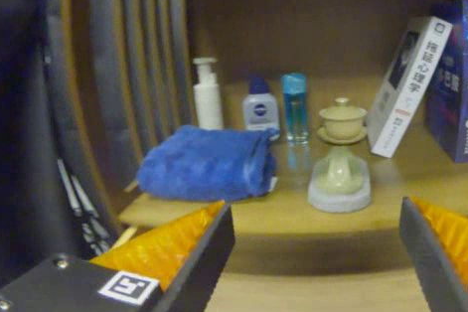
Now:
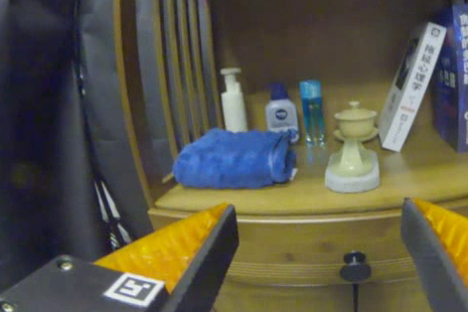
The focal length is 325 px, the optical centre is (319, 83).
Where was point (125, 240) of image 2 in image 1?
[105, 239]
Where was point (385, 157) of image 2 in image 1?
[375, 164]
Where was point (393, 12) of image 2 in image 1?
[390, 0]
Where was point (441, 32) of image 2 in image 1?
[446, 28]
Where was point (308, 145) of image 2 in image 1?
[289, 144]
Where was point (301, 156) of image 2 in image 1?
[282, 159]
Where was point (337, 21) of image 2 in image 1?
[326, 7]
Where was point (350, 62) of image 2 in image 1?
[338, 53]
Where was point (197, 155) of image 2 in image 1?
[163, 162]
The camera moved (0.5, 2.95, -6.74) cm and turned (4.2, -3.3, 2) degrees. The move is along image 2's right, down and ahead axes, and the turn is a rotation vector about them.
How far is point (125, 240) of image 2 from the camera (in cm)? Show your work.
Match in image 1: (105, 239)
Lens distortion: too large to triangulate
Depth by eye ~ 72.1 cm
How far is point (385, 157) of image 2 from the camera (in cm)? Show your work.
Match in image 1: (375, 164)
Lens distortion: too large to triangulate
Depth by eye ~ 51.6 cm
